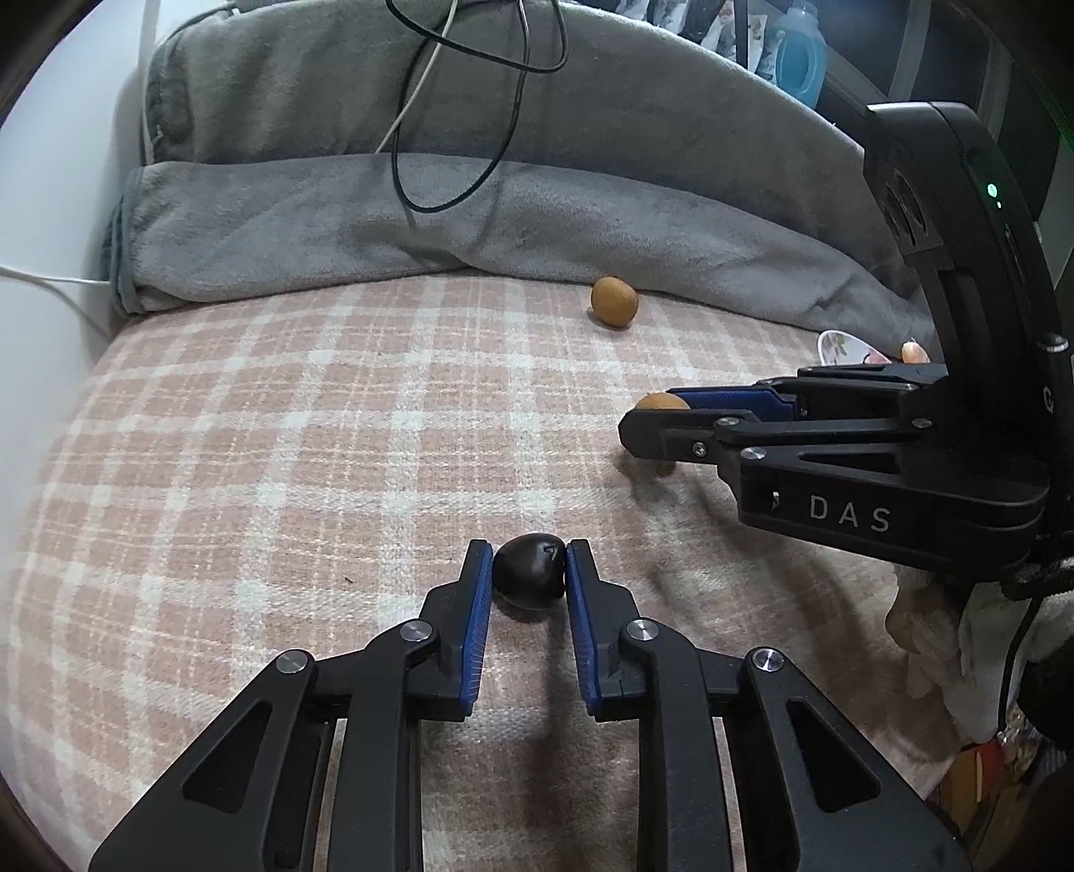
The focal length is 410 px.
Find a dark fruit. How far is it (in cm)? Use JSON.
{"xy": [527, 564], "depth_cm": 11.2}
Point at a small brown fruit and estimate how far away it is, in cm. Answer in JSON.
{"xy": [613, 301], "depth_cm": 21.9}
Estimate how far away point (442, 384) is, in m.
0.18
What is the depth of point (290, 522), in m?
0.12
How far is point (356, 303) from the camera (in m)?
0.21
